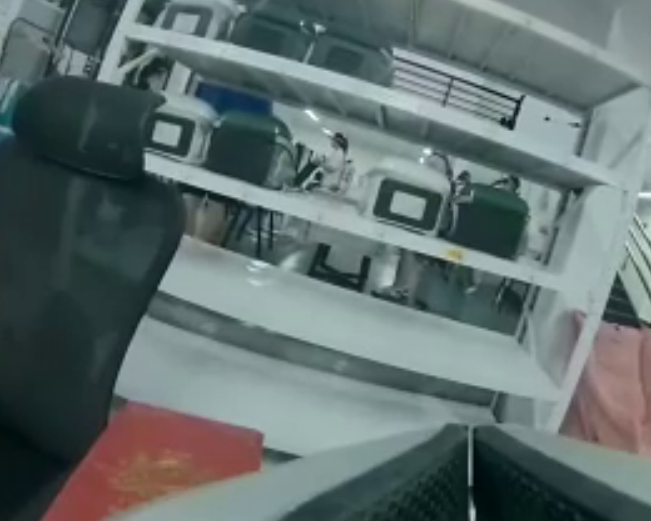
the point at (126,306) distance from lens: 64.7cm
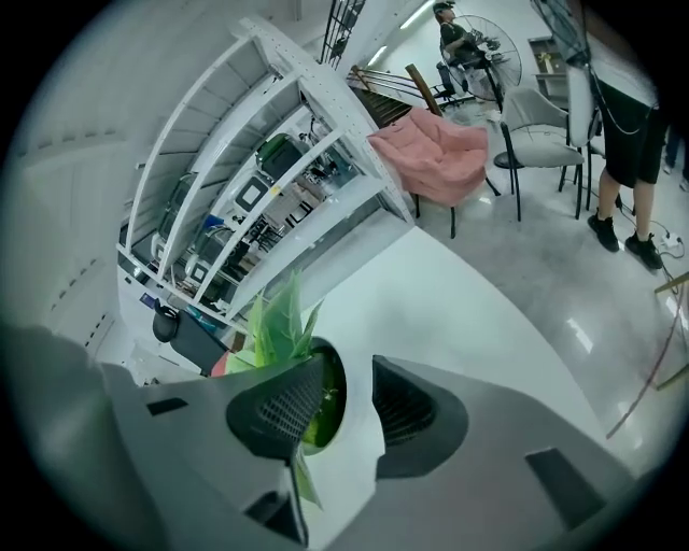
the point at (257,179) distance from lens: 91.8cm
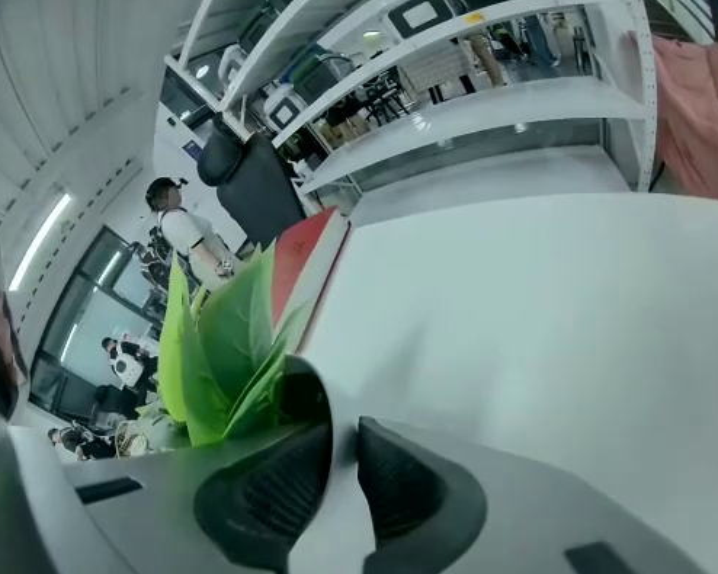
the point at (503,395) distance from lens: 13.4cm
